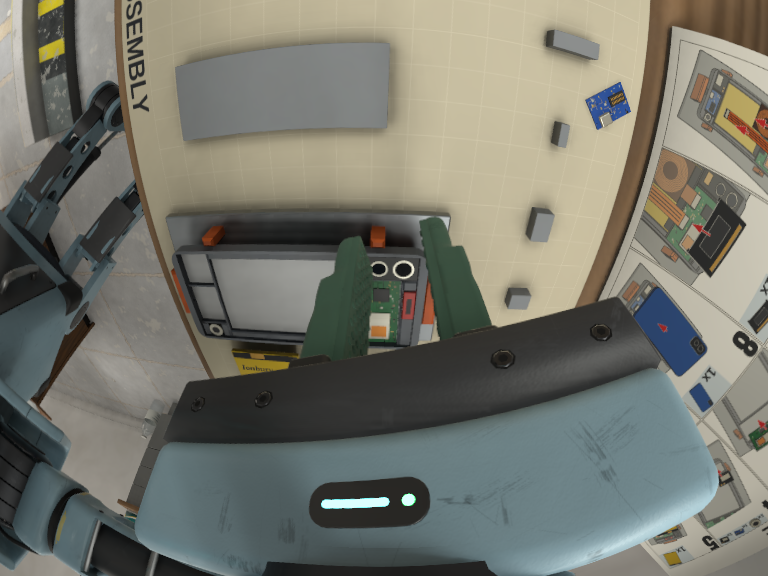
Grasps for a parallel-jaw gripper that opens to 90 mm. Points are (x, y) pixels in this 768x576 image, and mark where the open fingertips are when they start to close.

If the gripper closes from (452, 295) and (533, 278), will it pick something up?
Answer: No

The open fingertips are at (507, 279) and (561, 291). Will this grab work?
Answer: No

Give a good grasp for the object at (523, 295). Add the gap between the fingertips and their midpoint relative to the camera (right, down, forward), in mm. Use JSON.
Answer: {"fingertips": [[510, 314], [521, 276]], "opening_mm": 35, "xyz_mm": [97, 6, 231]}

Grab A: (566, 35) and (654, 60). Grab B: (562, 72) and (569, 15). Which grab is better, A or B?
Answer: B

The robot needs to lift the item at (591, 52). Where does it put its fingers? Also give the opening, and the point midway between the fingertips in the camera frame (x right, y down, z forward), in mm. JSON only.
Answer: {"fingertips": [[567, 70], [571, 19]], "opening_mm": 32, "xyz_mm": [103, -135, 128]}

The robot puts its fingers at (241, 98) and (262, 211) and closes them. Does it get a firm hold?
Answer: No

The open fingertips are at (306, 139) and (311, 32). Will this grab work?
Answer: Yes

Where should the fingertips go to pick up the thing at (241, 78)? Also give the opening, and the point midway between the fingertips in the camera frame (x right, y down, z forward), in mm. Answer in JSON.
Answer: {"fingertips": [[276, 30], [281, 147]], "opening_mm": 68, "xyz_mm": [-57, -107, 150]}

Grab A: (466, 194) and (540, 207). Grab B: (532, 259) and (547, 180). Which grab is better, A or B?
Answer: B

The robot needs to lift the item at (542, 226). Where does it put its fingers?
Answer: [[513, 220], [560, 224]]

